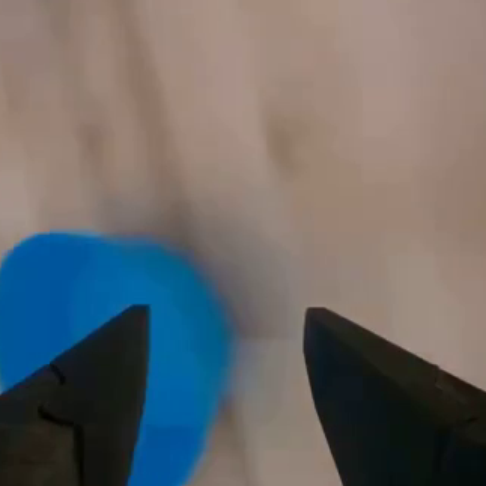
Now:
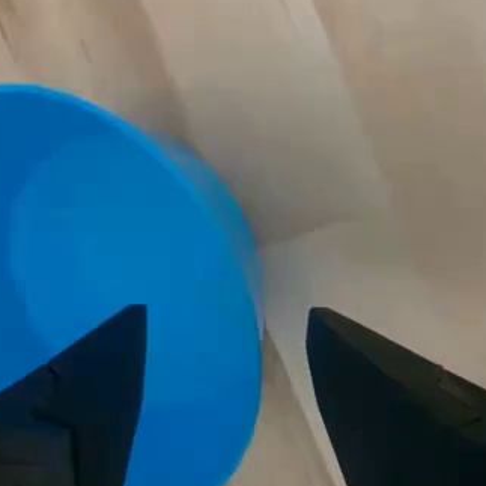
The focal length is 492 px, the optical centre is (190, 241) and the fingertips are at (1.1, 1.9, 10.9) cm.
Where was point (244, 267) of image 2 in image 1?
[220, 345]
